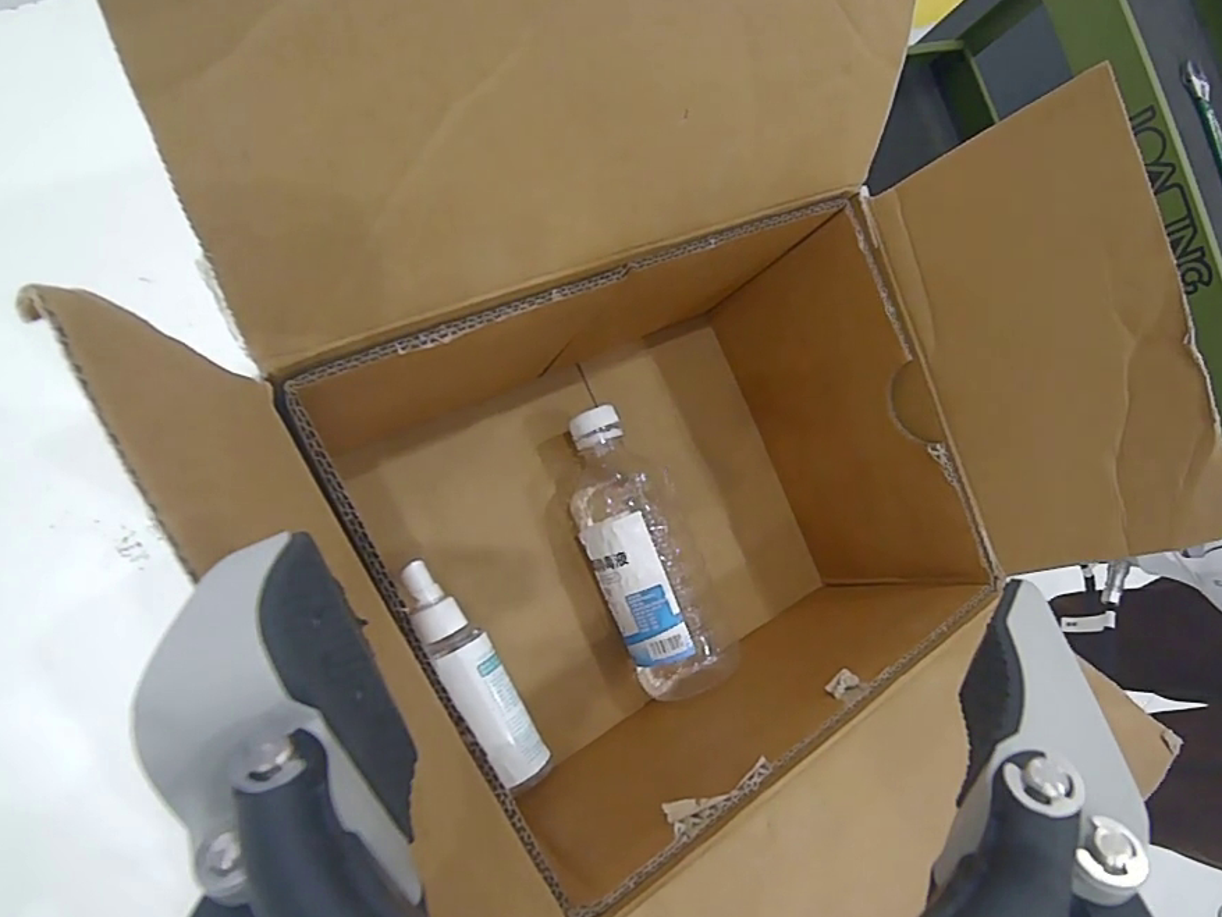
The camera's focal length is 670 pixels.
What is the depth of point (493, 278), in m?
0.251
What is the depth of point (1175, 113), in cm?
63.7
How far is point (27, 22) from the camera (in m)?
0.306
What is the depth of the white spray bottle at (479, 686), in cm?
36.9
